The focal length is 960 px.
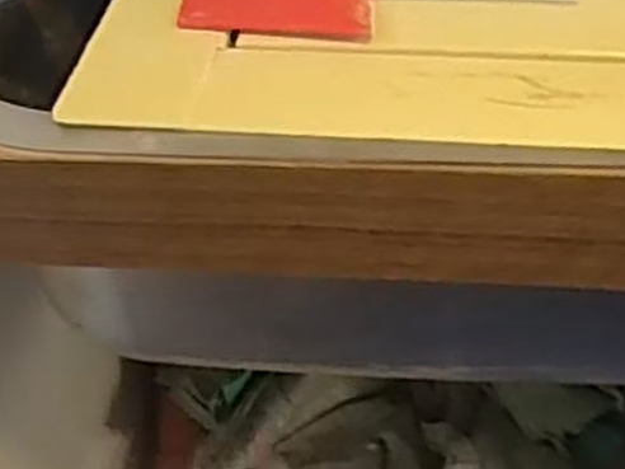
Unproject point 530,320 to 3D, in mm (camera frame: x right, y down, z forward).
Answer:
(99, 39, 434)

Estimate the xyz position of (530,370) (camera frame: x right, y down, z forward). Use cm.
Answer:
(10.3, 6.4, 45.0)

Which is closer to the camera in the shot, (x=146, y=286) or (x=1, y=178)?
(x=1, y=178)

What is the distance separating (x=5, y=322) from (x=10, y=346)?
2.2cm

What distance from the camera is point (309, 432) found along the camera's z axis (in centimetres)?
87.4

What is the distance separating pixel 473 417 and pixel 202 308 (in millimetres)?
428

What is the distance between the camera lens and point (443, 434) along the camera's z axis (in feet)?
2.574

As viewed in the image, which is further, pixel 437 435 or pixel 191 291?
pixel 437 435

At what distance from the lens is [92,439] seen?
2.852 feet

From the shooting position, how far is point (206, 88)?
371 mm

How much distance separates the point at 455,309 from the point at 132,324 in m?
0.154

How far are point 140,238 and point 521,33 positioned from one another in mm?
173

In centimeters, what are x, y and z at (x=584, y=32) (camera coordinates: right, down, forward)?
(11.2, -8.3, 38.4)

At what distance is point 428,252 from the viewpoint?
365 mm

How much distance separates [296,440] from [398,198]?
0.553 m

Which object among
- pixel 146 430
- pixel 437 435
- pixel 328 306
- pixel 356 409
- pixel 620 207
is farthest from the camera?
pixel 146 430

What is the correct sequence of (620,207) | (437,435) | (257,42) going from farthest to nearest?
(437,435), (257,42), (620,207)

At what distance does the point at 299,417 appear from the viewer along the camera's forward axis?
0.850 metres

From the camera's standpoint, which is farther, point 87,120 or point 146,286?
point 146,286

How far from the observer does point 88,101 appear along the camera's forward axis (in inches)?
14.58

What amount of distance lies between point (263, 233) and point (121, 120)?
0.223 ft

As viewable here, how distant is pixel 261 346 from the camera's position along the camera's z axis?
0.463 metres

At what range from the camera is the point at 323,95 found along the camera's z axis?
36.1 centimetres
